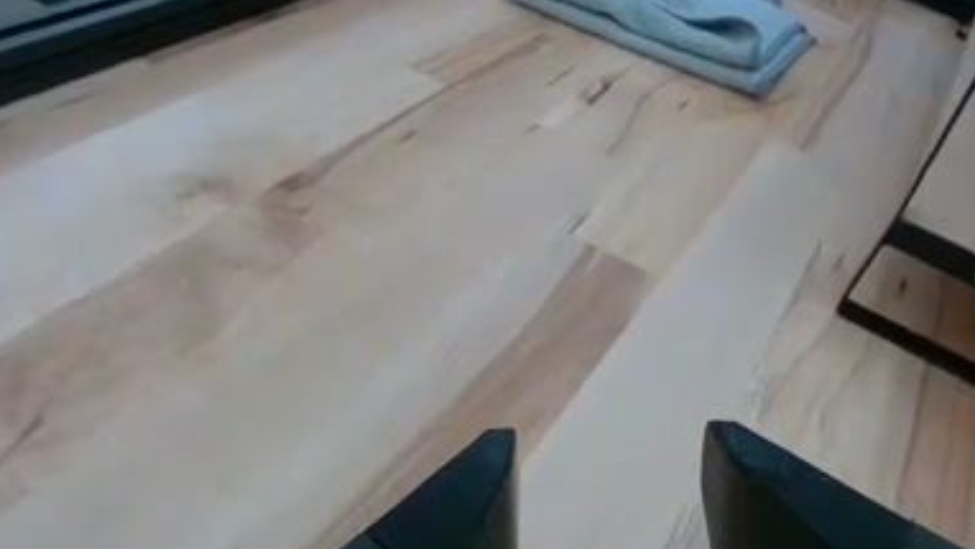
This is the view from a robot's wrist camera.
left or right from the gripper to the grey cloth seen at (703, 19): Right.
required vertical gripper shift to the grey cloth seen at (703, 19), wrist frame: Up 5.5 centimetres.
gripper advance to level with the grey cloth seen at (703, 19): 38.8 centimetres.
